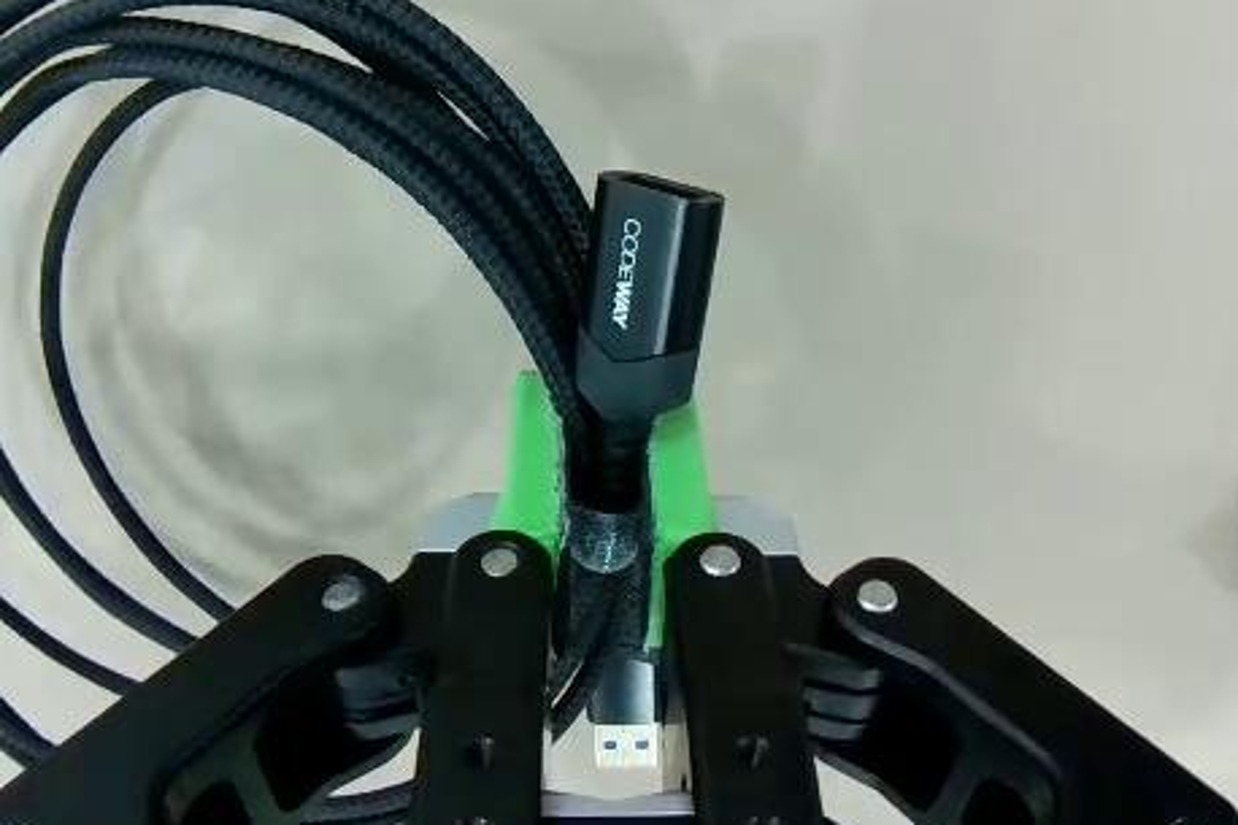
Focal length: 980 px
The black plug measures 1.6 centimeters across.
The image puts the black plug at a depth of 13.1 centimeters.
